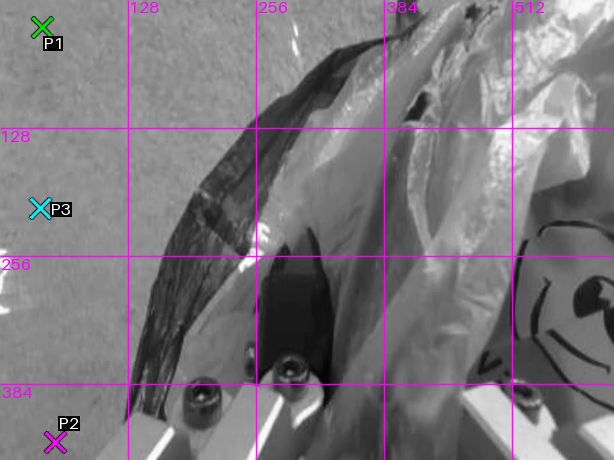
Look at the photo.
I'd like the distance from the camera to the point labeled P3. 37.3cm
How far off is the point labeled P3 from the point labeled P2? 14.8cm
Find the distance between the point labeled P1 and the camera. 41.6cm
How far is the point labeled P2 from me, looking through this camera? 33.2cm
